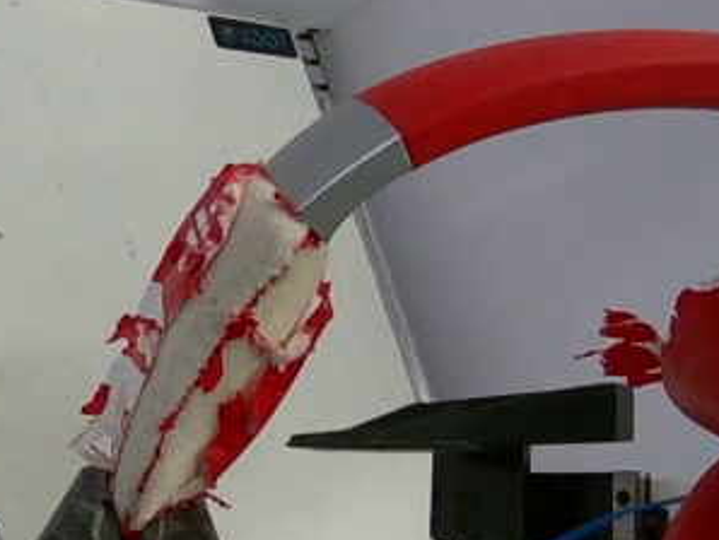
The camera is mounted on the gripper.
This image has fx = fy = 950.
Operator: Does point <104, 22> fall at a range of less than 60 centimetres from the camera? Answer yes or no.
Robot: No
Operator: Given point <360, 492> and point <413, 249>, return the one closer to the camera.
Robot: Point <360, 492>
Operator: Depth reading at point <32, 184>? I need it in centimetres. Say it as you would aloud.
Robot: Sixty-eight centimetres
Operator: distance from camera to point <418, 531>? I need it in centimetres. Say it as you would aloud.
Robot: Eighty-four centimetres
